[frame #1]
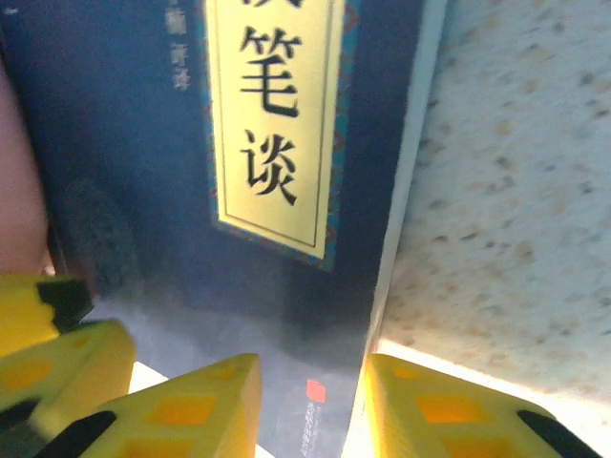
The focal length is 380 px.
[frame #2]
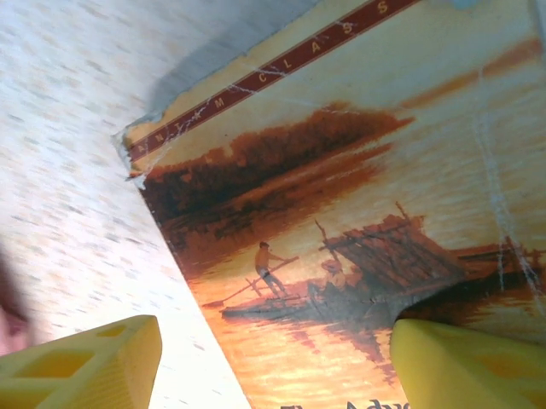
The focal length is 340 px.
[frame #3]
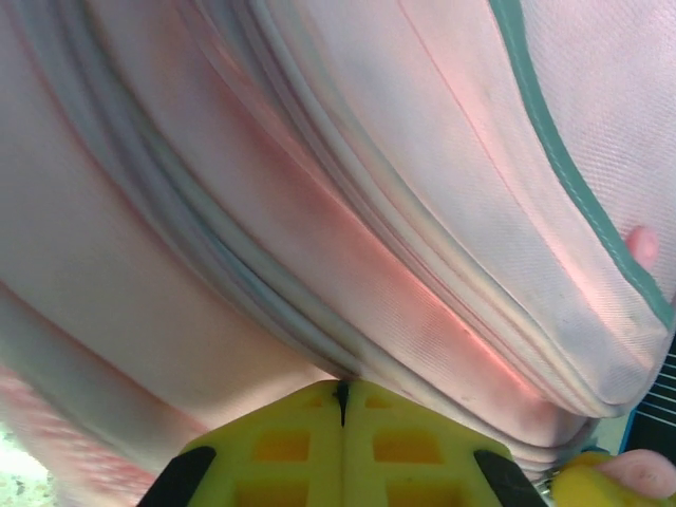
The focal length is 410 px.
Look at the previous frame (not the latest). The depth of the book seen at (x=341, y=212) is 8.4 cm.
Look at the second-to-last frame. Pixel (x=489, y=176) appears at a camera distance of 7.1 cm.
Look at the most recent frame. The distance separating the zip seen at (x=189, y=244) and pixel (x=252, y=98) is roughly 3.4 cm.
